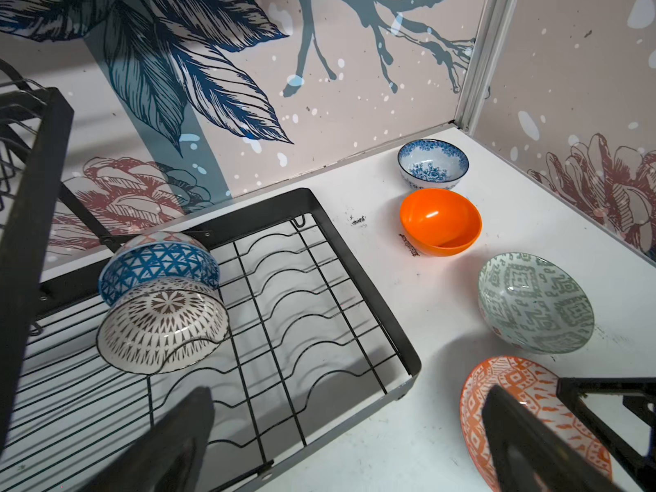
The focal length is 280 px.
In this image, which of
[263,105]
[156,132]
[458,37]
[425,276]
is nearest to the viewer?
[425,276]

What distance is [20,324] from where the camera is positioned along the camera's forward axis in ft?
0.381

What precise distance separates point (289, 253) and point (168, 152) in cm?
25.7

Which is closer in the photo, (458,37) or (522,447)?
(522,447)

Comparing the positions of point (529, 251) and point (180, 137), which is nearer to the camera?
point (529, 251)

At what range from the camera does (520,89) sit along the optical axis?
52.5 cm

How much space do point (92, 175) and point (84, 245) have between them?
12.7 centimetres

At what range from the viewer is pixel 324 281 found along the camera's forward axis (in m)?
0.376

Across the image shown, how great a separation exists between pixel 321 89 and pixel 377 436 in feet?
1.639

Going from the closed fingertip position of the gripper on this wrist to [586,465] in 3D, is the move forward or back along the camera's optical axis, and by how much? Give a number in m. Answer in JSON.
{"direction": "back", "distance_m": 0.037}

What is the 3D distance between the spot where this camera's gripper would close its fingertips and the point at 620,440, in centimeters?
21.0

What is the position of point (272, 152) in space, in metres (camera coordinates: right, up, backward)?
(-0.105, 0.168, -0.532)

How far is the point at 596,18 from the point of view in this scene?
1.256ft

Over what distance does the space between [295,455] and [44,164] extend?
10.74 inches

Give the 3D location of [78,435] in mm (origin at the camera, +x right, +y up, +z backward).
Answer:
(-246, -175, -293)

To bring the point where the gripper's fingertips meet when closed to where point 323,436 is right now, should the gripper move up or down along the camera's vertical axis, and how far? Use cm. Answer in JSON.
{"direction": "down", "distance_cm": 11.2}

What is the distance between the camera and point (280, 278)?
0.384 meters

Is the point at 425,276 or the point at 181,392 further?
the point at 425,276

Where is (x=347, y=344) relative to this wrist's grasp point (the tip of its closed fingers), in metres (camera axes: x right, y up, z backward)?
(0.017, -0.059, -0.231)

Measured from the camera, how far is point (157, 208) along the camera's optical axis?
0.507 metres

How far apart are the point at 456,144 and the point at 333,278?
0.418 metres

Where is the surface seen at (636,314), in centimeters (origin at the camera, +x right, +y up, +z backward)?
(39.8, -8.3, -33.2)

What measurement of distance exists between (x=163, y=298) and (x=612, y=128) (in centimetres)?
68.9

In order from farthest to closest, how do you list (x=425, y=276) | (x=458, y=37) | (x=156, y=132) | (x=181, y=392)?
1. (x=458, y=37)
2. (x=156, y=132)
3. (x=425, y=276)
4. (x=181, y=392)

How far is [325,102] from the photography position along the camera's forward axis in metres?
0.513

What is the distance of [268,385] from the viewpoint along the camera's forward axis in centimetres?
30.5

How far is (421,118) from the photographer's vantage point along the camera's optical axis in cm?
62.4
